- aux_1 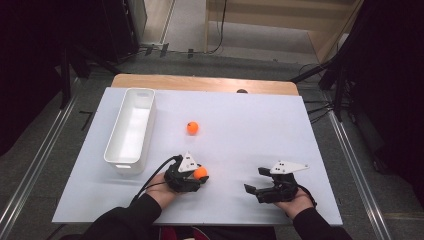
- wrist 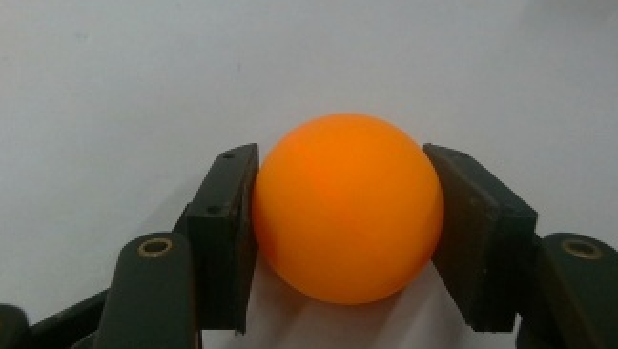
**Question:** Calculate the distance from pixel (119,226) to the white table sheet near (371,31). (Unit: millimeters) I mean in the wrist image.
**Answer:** 106

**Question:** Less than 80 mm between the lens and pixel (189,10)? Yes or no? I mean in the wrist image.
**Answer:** no

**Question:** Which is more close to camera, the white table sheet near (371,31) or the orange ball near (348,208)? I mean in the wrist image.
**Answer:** orange ball

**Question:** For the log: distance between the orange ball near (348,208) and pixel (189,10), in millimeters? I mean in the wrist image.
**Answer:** 118

